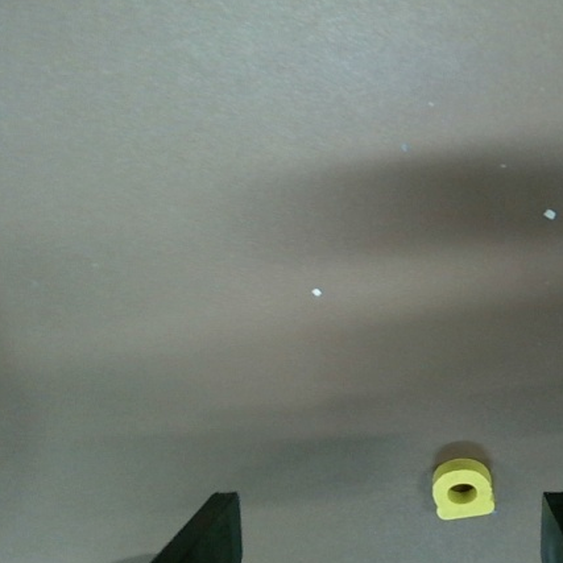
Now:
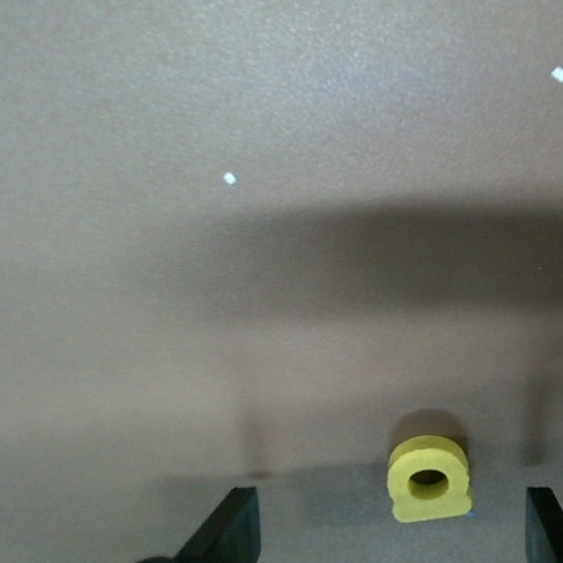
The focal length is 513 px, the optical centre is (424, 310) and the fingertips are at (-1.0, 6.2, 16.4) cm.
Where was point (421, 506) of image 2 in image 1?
[457, 508]
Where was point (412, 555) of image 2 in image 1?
[451, 541]
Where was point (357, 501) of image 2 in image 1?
[411, 503]
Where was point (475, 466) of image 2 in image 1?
[496, 478]
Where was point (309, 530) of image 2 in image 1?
[376, 523]
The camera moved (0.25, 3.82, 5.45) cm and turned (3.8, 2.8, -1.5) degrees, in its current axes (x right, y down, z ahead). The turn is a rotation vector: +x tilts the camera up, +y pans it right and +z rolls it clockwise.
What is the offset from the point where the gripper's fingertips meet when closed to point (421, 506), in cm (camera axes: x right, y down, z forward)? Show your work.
Match in image 1: (457, 508)
Lens distortion: small
Without the rotation = (457, 508) rotated by (-3.8, -2.8, 1.5) degrees = (427, 548)
Parallax in y = 548 - 506 = 42 px
Pixels from centre = 548 - 310 = 238 px
Depth = (focal length * move down - pixels from centre * move ahead) / parallax = (513 * 3.82 - 238 * 5.45) / 42 = (1959.66 - 1297.1) / 42 = 662.56 / 42 = 15.8 cm
Right of the camera = (x - centre x) * depth / focal length = (421 - 424) * 15.8 / 513 = -0.1 cm
Down from the camera = (y - centre y) * depth / focal length = (506 - 310) * 15.8 / 513 = 6.0 cm
From the fingertips = (right, down, depth) - fingertips = (-0.1, 6.0, 15.8) - (-1.0, 6.2, 16.4) = (0.9, -0.2, -0.6) cm
Between the fingers? yes
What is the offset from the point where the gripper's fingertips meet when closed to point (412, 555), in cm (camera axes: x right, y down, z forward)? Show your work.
Match in image 1: (451, 541)
Lens distortion: small
Without the rotation = (451, 541) rotated by (-3.8, -2.8, 1.5) degrees = (420, 583)
Parallax in y = 583 - 555 = 28 px
Pixels from centre = 583 - 310 = 273 px
Depth = (focal length * move down - pixels from centre * move ahead) / parallax = (513 * 3.82 - 273 * 5.45) / 28 = (1959.66 - 1487.85) / 28 = 471.81 / 28 = 16.9 cm
Right of the camera = (x - centre x) * depth / focal length = (412 - 424) * 16.9 / 513 = -0.4 cm
Down from the camera = (y - centre y) * depth / focal length = (555 - 310) * 16.9 / 513 = 8.1 cm
From the fingertips = (right, down, depth) - fingertips = (-0.4, 8.1, 16.9) - (-1.0, 6.2, 16.4) = (0.6, 1.9, 0.5) cm
Between the fingers? no
